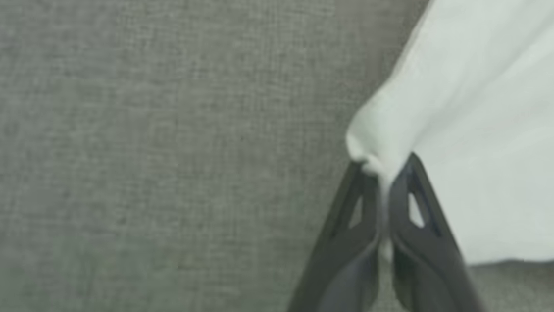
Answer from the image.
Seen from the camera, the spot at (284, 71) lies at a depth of 14.5 centimetres.
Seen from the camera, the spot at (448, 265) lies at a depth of 7.0 centimetres.
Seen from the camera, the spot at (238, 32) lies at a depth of 14.9 centimetres.
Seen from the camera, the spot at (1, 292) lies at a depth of 12.1 centimetres.
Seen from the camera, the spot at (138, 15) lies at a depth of 15.1 centimetres.
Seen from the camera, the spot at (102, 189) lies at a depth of 13.0 centimetres.
